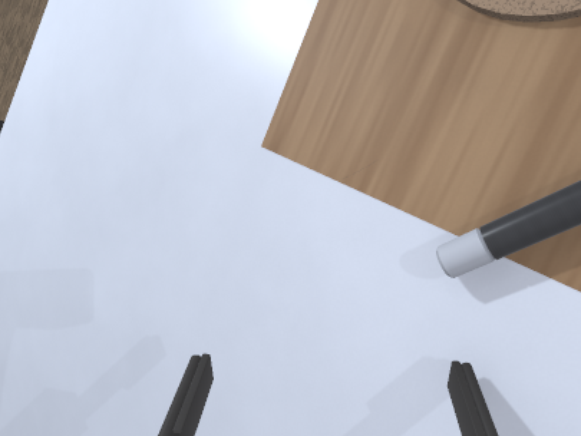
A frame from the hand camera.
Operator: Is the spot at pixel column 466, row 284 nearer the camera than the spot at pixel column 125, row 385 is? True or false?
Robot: true
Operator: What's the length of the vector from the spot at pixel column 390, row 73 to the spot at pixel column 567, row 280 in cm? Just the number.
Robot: 8.9
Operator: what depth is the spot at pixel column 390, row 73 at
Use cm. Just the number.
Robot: 15.4
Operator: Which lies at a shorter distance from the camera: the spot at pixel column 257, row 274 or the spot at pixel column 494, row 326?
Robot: spot at pixel column 494, row 326
